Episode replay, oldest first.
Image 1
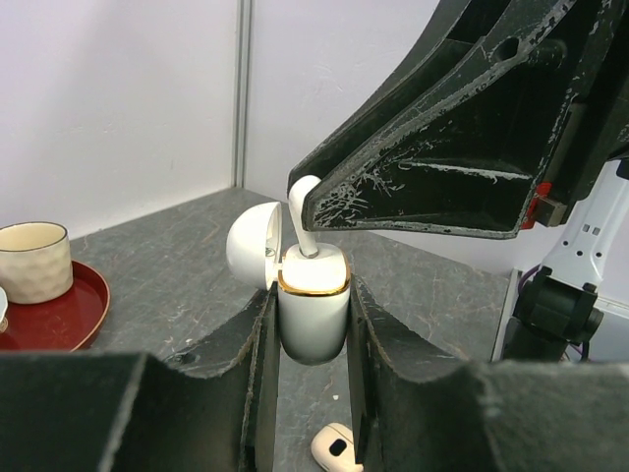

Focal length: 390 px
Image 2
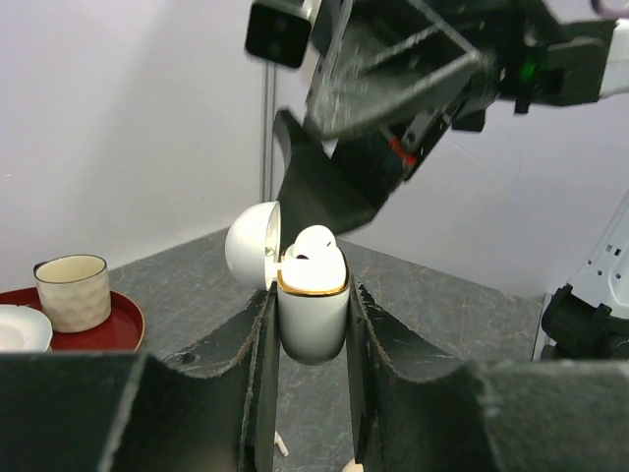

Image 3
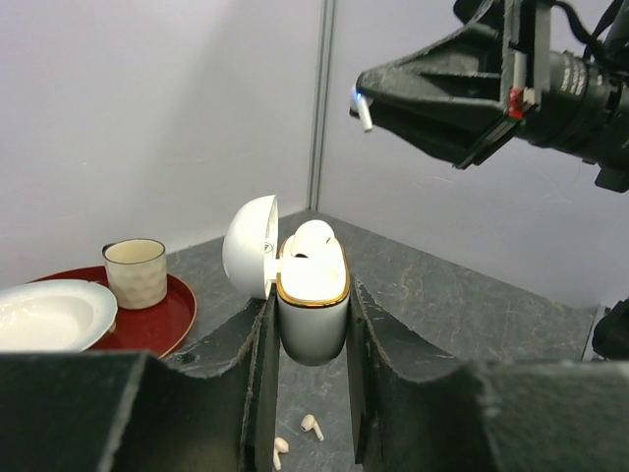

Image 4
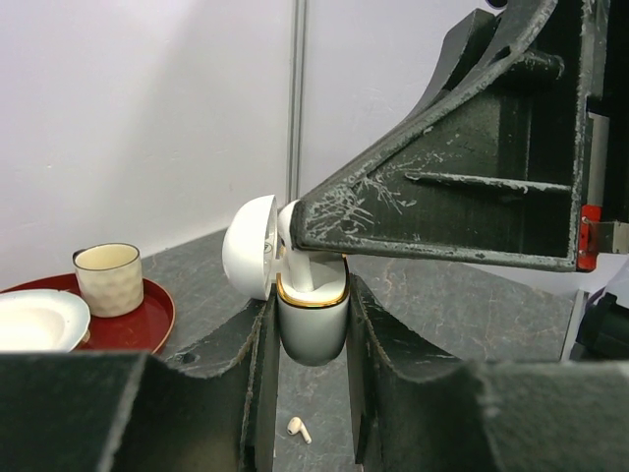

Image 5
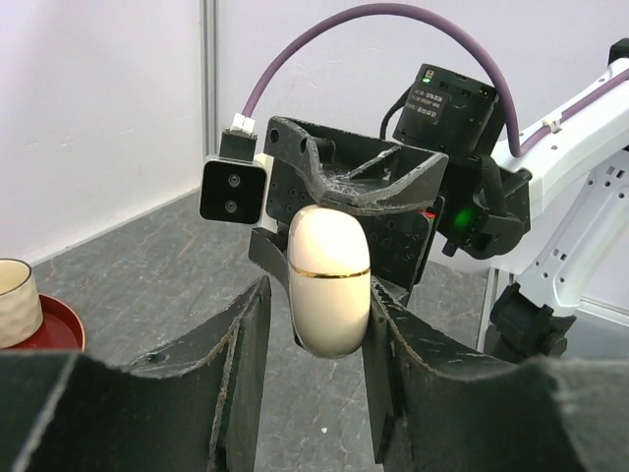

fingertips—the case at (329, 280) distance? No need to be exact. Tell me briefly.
The case at (329, 280) sits 4 cm from the gripper's fingertips.
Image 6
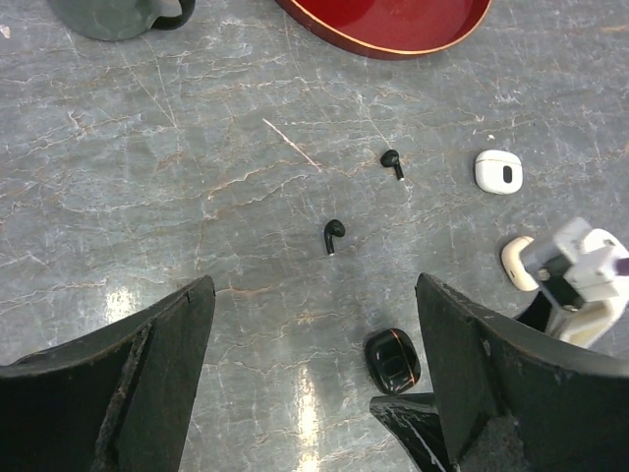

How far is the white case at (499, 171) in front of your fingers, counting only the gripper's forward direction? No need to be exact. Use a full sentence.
The forward distance from the fingertips along the approach axis to the white case at (499, 171) is 22 cm.
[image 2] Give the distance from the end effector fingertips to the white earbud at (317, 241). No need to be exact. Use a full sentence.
From the end effector fingertips to the white earbud at (317, 241) it is 2 cm.
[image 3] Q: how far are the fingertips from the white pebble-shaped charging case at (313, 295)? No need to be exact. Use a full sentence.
The straight-line distance between the gripper tips and the white pebble-shaped charging case at (313, 295) is 3 cm.
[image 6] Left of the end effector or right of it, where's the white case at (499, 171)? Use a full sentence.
Aligning the TCP with the white case at (499, 171) requires a shift to the right.
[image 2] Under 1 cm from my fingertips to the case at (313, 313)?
No
